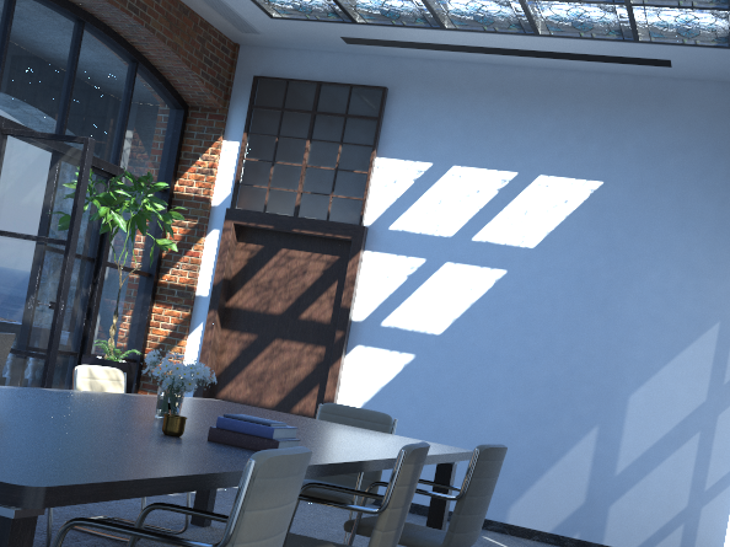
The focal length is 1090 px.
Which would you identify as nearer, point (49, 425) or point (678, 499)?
point (49, 425)

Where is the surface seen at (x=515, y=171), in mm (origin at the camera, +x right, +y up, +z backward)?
(1301, 875, -9552)

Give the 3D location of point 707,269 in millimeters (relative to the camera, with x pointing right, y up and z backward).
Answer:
(2780, 25, -8929)

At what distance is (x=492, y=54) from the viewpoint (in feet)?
31.1

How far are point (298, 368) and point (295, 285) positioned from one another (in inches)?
30.2

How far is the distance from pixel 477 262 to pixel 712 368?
2146 millimetres

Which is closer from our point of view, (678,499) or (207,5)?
(678,499)

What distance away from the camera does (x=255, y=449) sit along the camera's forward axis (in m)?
4.10

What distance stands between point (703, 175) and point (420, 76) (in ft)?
8.59

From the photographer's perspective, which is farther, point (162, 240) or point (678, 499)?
point (162, 240)

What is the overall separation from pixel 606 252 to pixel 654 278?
1.48 ft

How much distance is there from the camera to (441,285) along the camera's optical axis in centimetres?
962

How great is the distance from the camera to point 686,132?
9.14 metres

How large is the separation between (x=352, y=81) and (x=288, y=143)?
809mm

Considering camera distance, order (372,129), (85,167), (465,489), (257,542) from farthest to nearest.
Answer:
(372,129) → (85,167) → (465,489) → (257,542)

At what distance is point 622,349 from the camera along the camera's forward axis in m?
9.05

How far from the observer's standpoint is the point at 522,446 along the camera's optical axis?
9192 mm

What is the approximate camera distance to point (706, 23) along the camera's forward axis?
313 inches

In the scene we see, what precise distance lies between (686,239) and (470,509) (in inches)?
175

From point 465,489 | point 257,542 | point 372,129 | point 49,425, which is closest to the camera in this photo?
point 257,542

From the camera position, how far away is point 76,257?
9.26 m

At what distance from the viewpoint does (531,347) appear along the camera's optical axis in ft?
30.5

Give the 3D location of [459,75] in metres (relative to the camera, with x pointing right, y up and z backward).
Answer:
(0.83, 1.74, -9.84)
